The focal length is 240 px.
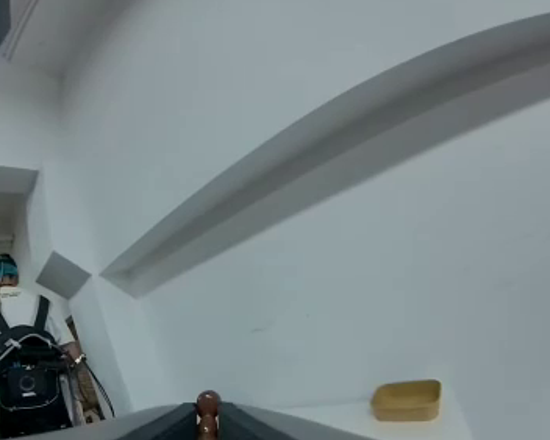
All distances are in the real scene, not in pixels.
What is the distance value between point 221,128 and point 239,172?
0.137m

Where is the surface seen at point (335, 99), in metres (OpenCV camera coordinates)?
(0.149, -0.288, 0.578)

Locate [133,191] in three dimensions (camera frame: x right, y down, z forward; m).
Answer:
(-0.521, -0.135, 0.809)

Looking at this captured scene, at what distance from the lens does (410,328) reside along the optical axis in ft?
1.867

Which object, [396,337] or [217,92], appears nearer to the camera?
[396,337]

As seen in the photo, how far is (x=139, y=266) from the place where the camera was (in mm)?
966

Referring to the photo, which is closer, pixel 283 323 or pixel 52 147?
pixel 283 323

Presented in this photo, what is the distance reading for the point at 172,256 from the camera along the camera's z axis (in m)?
0.891

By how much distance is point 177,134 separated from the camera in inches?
29.53

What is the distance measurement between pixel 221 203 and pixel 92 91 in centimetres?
108.6

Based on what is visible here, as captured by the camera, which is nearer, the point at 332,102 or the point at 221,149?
the point at 332,102

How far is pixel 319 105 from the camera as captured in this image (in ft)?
1.909

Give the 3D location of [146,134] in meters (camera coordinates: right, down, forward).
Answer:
(-0.458, -0.345, 0.816)

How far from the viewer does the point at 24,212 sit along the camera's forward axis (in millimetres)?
1690

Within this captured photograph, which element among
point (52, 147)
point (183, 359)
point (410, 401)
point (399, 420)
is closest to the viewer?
point (399, 420)

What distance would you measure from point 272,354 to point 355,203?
51.8 centimetres

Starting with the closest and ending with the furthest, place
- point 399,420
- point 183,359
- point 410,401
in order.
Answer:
point 399,420, point 410,401, point 183,359

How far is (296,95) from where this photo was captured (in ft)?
1.994

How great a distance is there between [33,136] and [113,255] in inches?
39.49

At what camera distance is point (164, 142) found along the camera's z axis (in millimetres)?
768

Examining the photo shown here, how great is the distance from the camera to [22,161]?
841 millimetres

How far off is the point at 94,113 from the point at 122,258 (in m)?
0.830

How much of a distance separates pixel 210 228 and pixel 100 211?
549mm
